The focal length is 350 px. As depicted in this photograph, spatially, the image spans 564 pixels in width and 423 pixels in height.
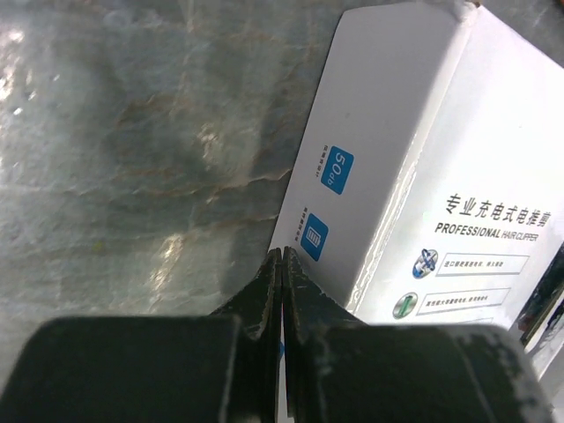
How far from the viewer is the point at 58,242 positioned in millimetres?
127

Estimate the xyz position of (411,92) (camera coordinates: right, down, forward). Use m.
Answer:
(0.038, -0.037, 0.105)

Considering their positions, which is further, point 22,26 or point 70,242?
point 70,242

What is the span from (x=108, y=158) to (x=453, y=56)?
117 millimetres

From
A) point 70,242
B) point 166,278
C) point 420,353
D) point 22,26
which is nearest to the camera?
point 420,353

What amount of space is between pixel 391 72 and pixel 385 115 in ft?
0.045

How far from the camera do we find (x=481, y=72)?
10.4cm

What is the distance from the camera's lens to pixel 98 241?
5.27 inches

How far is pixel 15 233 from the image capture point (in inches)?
4.70

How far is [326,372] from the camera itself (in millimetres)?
32

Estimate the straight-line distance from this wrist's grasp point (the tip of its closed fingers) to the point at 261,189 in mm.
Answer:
32

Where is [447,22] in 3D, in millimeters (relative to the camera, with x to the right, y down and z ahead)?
(45, -54, 97)

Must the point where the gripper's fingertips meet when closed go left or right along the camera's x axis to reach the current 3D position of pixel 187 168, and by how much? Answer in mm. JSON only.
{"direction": "left", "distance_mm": 38}

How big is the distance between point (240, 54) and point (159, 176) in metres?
0.056

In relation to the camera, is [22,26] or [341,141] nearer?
[22,26]

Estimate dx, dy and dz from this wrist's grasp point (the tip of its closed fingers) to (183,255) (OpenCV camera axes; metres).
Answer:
(-0.044, 0.000, 0.005)

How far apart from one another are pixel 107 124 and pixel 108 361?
107 millimetres

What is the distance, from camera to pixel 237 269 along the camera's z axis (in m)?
0.171

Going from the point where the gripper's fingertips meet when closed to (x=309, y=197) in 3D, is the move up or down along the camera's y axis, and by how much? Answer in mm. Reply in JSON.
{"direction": "up", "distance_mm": 25}

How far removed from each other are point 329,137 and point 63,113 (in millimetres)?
94

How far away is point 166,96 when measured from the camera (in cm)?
12.3

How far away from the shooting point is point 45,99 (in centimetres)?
10.8

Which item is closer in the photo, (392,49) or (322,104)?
(392,49)

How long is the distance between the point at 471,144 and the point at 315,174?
5.9 centimetres

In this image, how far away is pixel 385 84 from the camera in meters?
0.115

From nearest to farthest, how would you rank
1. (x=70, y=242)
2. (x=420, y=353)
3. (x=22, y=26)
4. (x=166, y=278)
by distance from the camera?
(x=420, y=353), (x=22, y=26), (x=70, y=242), (x=166, y=278)

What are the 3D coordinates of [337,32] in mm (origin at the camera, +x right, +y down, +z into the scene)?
(21, -74, 140)
